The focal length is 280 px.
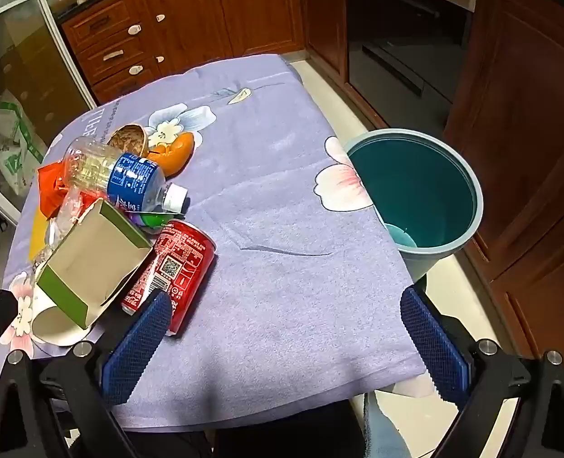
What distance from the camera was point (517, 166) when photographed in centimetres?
39.8

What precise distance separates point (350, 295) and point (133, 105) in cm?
55.0

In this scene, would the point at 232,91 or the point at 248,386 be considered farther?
the point at 232,91

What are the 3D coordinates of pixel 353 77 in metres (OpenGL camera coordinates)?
(0.297, 0.624, -1.000)

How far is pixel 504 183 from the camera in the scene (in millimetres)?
452

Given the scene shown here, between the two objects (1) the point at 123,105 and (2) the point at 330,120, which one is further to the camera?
(2) the point at 330,120

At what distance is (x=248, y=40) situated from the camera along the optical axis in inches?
48.81

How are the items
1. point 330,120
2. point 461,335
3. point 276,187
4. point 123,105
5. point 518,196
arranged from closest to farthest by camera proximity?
point 461,335
point 276,187
point 518,196
point 123,105
point 330,120

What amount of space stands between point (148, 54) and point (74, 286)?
1450mm

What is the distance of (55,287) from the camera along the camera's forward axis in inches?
6.36

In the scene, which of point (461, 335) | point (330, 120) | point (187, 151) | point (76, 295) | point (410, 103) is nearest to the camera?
point (461, 335)

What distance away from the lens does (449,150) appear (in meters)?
0.39

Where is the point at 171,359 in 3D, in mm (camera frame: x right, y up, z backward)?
(-102, -122, -223)

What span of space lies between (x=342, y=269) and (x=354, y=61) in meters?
1.00

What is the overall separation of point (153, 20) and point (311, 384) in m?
1.54

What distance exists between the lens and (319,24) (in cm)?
104.8

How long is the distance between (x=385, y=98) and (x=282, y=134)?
0.67 meters

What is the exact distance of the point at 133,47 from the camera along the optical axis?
1059 millimetres

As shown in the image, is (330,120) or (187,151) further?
(330,120)

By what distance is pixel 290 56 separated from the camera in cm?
138.6

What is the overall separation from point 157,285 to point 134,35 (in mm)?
1447

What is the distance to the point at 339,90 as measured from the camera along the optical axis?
122.9 centimetres

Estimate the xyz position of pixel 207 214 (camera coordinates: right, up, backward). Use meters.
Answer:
(-0.083, 0.015, -0.304)
